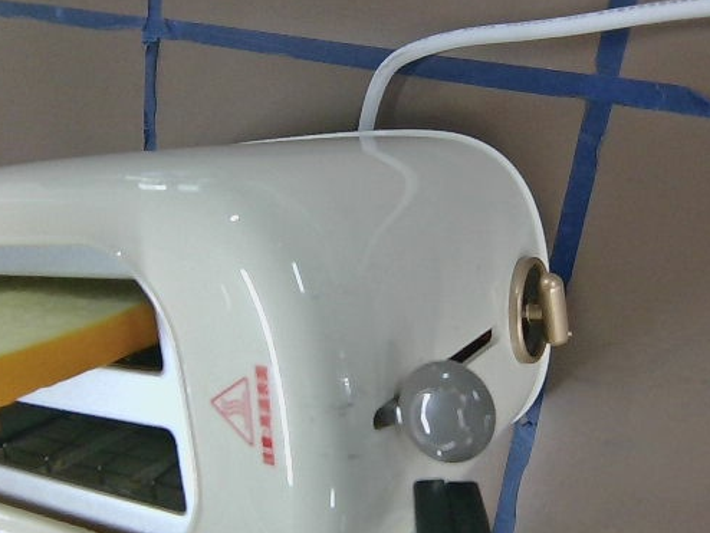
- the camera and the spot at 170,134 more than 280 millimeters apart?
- yes
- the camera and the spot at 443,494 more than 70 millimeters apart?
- yes
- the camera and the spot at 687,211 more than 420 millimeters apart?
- no
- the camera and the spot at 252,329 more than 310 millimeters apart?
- no
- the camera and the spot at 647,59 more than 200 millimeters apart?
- yes
